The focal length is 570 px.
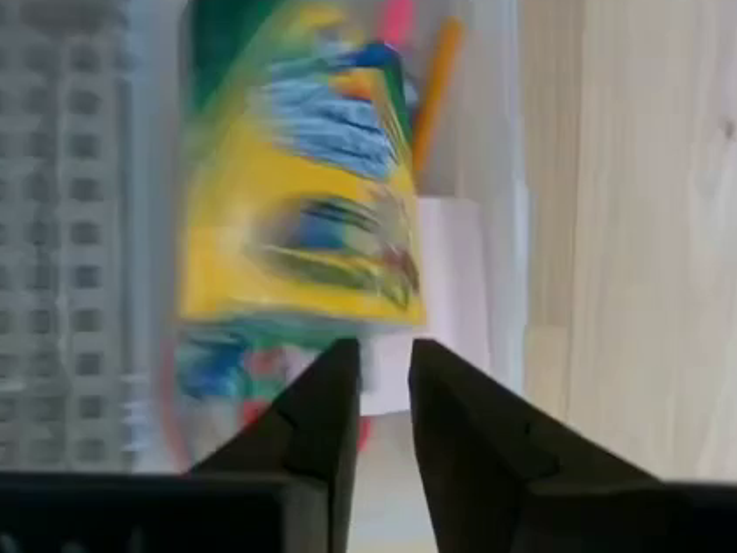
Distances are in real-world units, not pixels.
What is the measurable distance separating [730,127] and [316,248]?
7.52 inches

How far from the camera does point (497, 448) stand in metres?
0.06

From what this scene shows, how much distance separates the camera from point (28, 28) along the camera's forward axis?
0.20 meters

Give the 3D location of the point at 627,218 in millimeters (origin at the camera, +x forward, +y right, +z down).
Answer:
(241, 107, -24)

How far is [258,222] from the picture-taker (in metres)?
0.17

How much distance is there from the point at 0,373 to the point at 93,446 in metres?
0.05

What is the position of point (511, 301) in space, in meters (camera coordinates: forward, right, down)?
(0.235, 0.058, 0.010)

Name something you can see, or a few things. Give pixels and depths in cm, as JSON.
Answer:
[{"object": "yellow-green crayon box", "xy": [292, 174], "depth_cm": 17.3}, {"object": "orange pencil", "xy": [439, 67], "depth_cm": 22.8}]

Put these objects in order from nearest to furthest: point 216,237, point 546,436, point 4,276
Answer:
point 546,436
point 216,237
point 4,276

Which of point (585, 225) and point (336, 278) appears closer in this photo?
point (336, 278)

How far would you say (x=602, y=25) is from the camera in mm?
238

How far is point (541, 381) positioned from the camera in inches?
9.36

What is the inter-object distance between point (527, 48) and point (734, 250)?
0.400ft

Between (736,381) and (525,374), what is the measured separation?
3.62 inches

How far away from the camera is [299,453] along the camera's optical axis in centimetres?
6.2

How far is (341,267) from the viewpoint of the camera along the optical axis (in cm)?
17.5

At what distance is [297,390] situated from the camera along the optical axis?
0.261 ft
